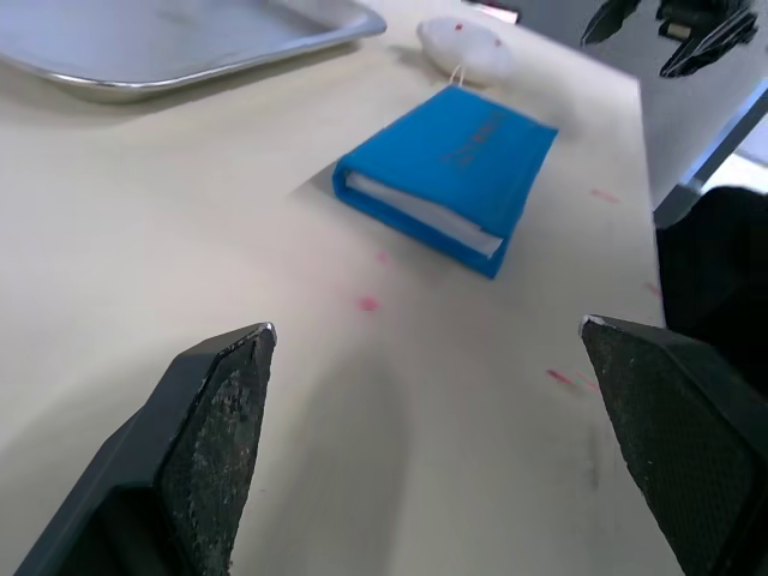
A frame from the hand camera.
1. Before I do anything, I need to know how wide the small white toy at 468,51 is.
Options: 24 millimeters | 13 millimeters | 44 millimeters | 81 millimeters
44 millimeters
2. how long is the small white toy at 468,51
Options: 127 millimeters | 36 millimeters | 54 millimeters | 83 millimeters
83 millimeters
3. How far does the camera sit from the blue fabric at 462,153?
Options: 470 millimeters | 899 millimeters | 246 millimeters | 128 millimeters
246 millimeters
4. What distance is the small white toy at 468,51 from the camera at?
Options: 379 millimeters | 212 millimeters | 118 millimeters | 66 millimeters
379 millimeters
